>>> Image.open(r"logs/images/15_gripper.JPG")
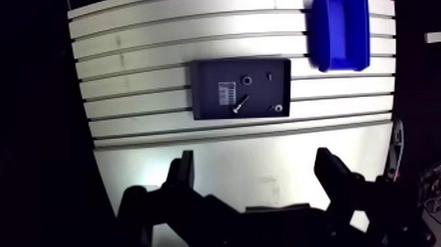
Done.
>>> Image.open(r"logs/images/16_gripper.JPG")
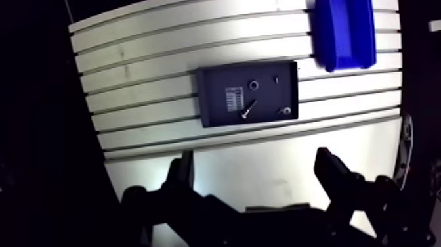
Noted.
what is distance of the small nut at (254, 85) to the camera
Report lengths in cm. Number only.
52.4
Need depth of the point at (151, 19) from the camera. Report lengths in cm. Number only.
48.5
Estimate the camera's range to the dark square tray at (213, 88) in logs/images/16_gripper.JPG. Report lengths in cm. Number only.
53.2
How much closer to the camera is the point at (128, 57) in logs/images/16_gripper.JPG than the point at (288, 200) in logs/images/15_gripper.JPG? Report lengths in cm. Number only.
11.5
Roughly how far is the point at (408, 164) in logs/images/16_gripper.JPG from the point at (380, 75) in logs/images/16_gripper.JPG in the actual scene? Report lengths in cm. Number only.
28.5
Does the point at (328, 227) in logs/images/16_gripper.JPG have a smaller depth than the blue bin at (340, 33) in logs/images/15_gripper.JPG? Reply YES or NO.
YES
